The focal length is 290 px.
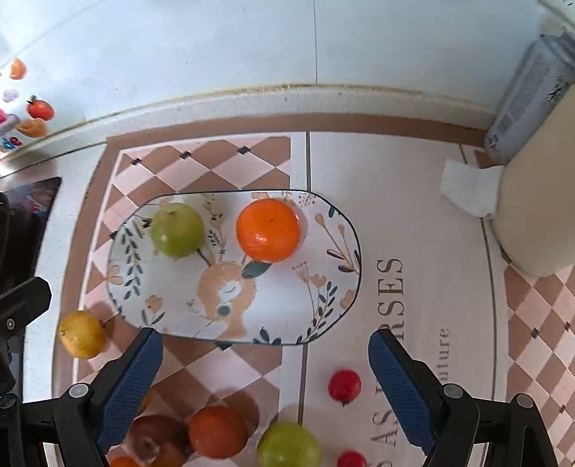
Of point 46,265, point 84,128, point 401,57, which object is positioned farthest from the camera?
point 84,128

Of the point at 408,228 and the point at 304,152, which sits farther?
the point at 304,152

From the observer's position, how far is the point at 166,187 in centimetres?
35.0

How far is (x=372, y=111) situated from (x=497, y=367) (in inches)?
14.44

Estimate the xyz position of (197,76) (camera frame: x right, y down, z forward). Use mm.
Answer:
(-114, -210, 323)

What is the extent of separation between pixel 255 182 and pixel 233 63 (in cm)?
15.8

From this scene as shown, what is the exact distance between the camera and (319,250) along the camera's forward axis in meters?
0.293

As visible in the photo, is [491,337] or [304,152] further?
[304,152]

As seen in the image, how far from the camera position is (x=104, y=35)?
22.9cm

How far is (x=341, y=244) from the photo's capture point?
0.927 ft

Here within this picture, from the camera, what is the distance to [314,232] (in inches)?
11.77

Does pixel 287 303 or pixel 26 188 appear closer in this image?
pixel 287 303

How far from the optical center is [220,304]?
10.96 inches

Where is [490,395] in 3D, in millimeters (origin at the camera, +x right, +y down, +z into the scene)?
(237, 176, 223)

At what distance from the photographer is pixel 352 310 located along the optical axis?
0.906 ft

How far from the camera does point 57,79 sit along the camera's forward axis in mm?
267

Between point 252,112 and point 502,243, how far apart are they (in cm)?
37.4

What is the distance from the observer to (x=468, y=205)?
304 mm

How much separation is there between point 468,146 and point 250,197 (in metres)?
0.327

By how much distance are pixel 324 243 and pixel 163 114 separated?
29.7 centimetres

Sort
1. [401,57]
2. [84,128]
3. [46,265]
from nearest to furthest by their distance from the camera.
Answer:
[401,57], [46,265], [84,128]

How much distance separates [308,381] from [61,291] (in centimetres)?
35.0

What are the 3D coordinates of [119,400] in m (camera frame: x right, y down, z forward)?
(-0.051, 0.051, 0.065)
